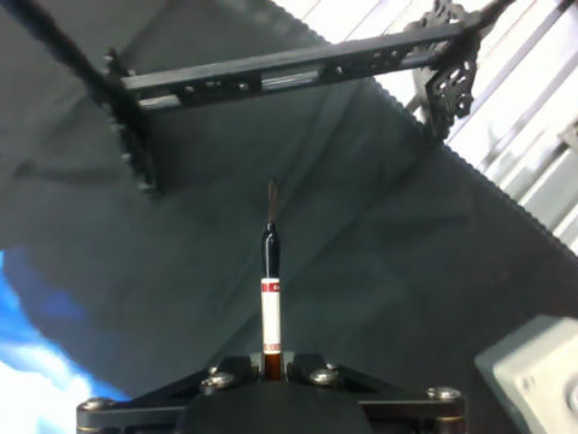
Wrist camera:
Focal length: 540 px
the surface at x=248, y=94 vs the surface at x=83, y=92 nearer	The surface at x=248, y=94
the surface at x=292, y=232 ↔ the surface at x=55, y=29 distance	26.0 cm
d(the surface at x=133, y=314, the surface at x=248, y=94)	20.8 cm
